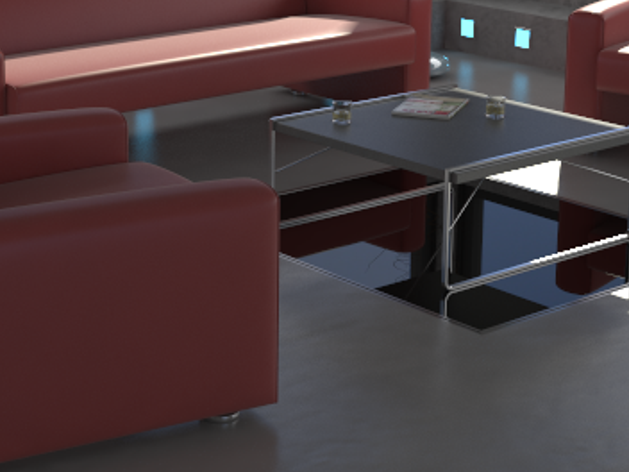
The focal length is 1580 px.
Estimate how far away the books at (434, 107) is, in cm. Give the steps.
Edges: (392, 112), (467, 99)
Physical size: about 30.2 cm
Apparent size = sqrt((467 - 392)^2 + (112 - 99)^2) = 76 px
Distance = focal length * physical size / apparent size = 1580 * 30.2 / 76 = 627.8 cm
